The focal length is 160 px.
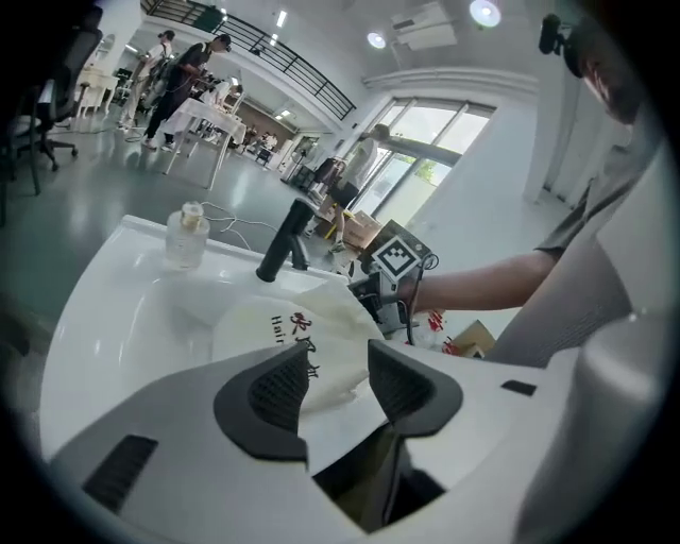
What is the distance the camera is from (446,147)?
7.798ft

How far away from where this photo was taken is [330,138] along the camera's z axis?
4.621m

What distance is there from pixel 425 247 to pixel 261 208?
188.7cm

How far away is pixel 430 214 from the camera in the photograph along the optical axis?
2.199 metres

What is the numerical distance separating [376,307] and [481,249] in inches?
88.75

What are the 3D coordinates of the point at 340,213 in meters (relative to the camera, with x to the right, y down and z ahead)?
(0.059, -0.727, 2.175)

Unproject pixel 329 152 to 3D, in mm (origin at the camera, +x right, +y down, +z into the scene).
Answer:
(-202, -3570, 4466)

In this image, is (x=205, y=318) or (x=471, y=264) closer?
(x=205, y=318)

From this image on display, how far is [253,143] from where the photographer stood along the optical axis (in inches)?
185.40

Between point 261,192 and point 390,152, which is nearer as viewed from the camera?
point 261,192

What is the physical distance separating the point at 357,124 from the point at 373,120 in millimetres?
522

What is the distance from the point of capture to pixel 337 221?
2.225 metres

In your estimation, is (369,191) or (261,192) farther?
(369,191)

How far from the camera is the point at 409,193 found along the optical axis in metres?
2.845

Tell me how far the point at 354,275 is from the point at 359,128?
484.9 cm

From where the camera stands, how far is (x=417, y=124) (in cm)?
289.2

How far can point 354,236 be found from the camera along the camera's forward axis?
2795 mm

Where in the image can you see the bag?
[303, 330]
